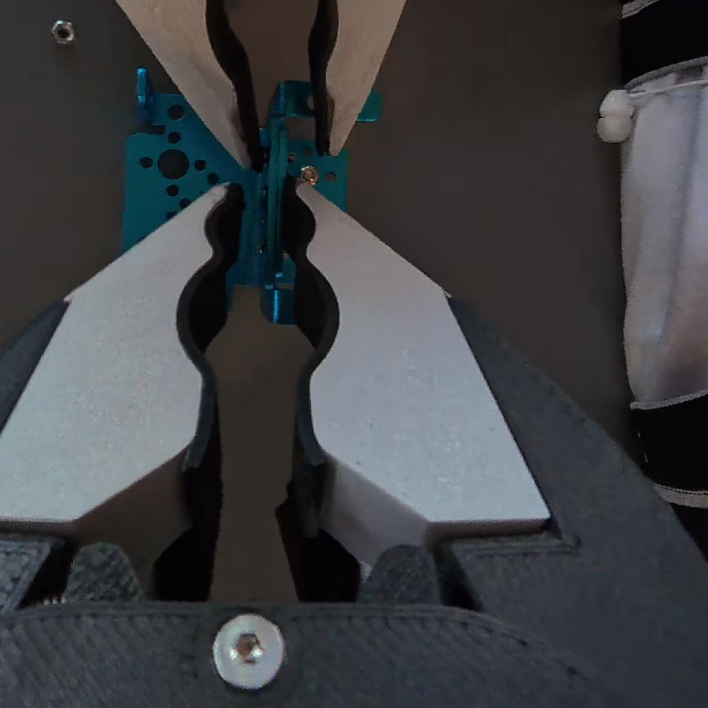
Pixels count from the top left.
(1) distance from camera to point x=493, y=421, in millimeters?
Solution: 82 millimeters.
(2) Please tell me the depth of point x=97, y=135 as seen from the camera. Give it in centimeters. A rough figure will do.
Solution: 14 centimeters.
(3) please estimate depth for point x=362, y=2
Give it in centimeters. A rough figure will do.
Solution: 10 centimeters.
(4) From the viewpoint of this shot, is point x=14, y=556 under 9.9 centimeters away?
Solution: Yes.
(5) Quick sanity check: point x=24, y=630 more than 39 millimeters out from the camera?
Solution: Yes.
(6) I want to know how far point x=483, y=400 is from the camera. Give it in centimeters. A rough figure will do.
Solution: 8 centimeters.
